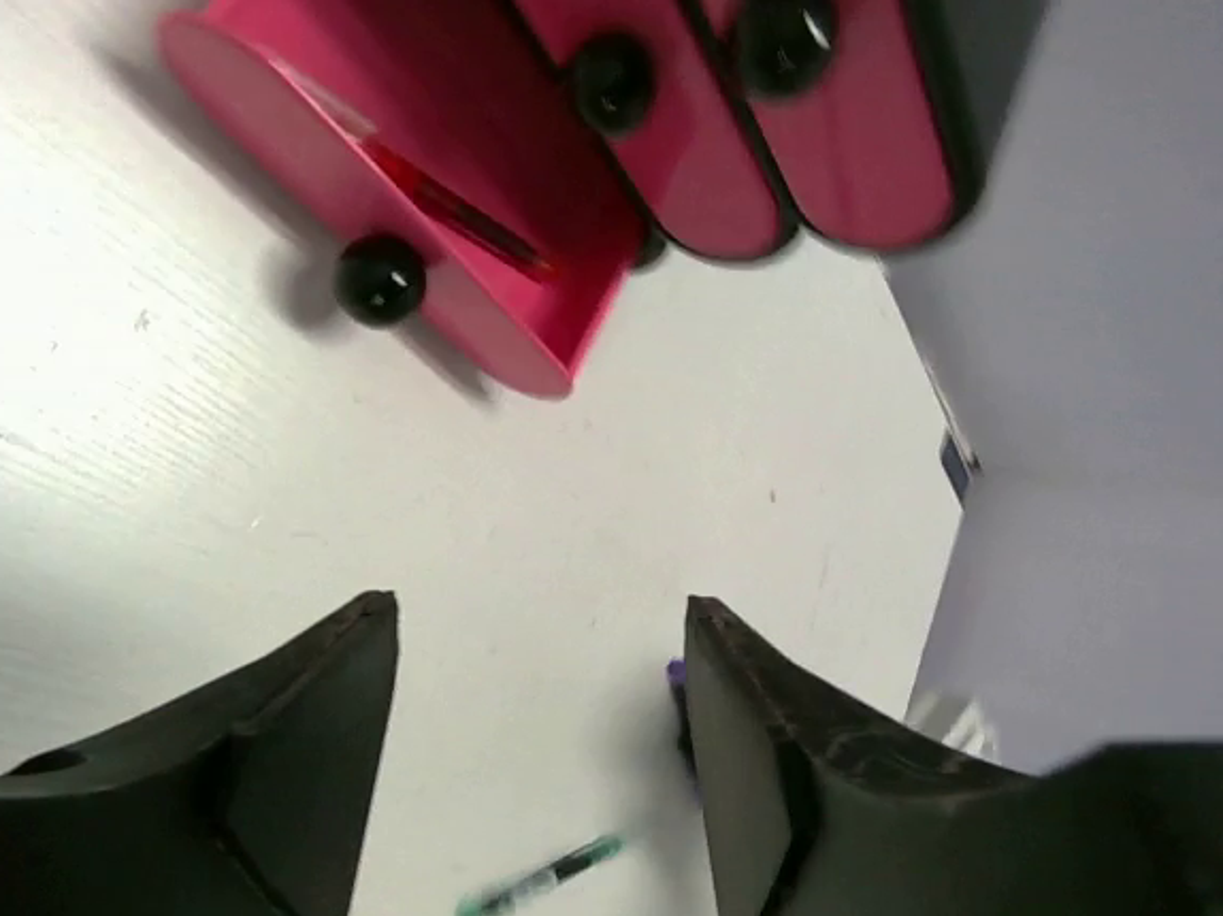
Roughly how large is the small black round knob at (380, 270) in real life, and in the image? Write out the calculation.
Real size ~ 2.9 cm
Endpoints: (380, 235), (380, 326)
Size in the image = 326 - 235 = 91 px
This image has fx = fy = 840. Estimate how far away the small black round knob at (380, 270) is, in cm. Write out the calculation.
Depth = focal length * real size / size in the image = 840 * 2.9 / 91 = 26.8 cm
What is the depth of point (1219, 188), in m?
0.494
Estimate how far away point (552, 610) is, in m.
0.410
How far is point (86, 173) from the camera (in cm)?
23.6
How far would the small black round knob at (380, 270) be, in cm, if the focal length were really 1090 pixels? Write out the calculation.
Depth = focal length * real size / size in the image = 1090 * 2.9 / 91 = 34.7 cm
